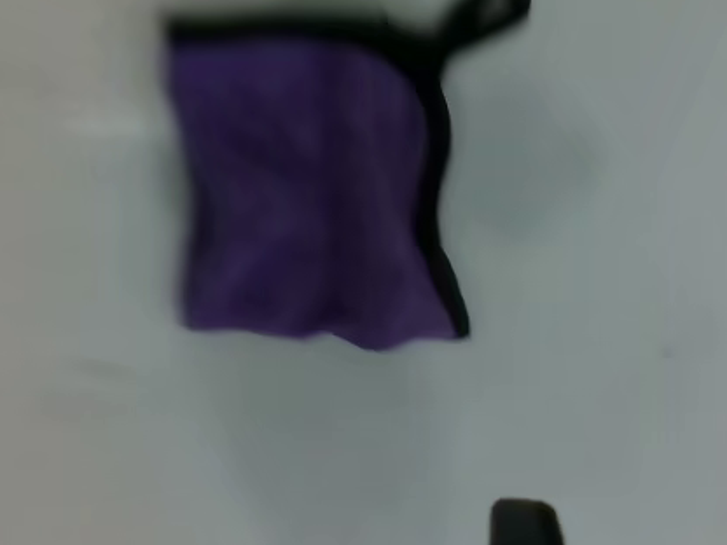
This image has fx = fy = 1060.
Between the spot at pixel (x=706, y=411) and the rag at (x=313, y=189), the distance is two hundred millimetres.
Along the camera's viewing axis, the rag at (x=313, y=189) is three hundred ninety-six millimetres out.
The camera sees the spot at pixel (x=401, y=416) at a depth of four hundred thirty-three millimetres.
